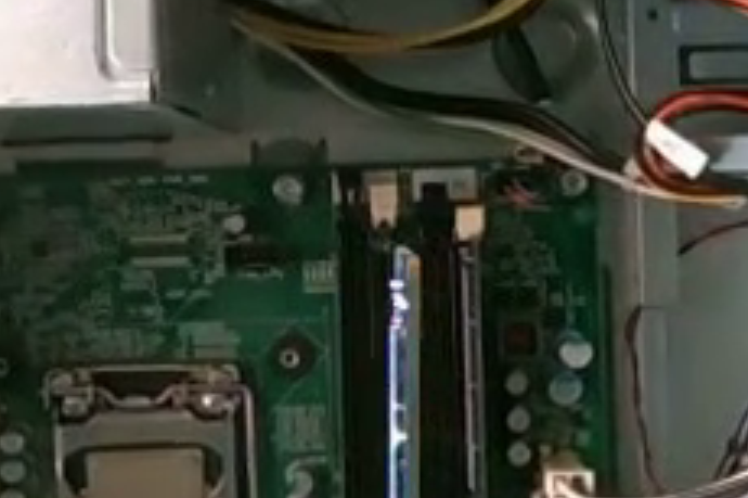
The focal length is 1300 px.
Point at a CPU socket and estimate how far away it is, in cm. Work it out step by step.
Position in the image: (154, 437)
Edges: (60, 494), (248, 494)
Apparent size = 248 - 60 = 188 px
Real size ≈ 4.8 cm
Depth = focal length · real size / apparent size = 1300 · 4.8 / 188 = 33.2 cm
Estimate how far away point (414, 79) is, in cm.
33.7
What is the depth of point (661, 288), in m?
0.336
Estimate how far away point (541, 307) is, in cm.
33.2
